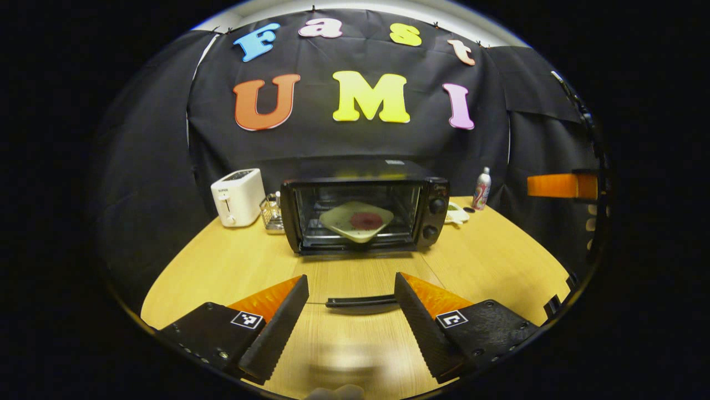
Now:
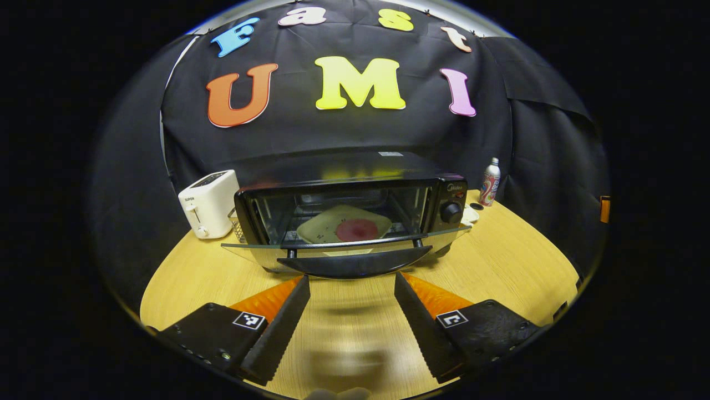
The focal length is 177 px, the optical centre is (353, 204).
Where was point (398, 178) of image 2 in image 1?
[398, 179]
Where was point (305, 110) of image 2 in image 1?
[323, 120]
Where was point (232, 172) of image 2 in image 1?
[258, 170]
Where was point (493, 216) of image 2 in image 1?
[486, 221]
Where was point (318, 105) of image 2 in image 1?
[335, 117]
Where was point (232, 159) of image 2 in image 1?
[256, 159]
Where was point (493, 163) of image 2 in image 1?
[485, 172]
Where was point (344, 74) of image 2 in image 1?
[358, 89]
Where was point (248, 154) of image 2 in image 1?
[271, 155]
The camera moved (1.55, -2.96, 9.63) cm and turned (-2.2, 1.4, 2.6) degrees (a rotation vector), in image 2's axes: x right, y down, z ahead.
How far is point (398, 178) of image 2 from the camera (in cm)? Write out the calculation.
Same point in image 1: (398, 179)
Lens distortion: small
Without the rotation = (398, 179) rotated by (2.2, -1.4, -2.6) degrees = (392, 170)
Parallax in y = 170 - 178 = -8 px, too small to triangulate
Estimated depth ≈ 20.7 cm
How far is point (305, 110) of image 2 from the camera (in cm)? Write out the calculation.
Same point in image 1: (323, 120)
Lens distortion: too large to triangulate
Estimated depth ≈ 51.7 cm
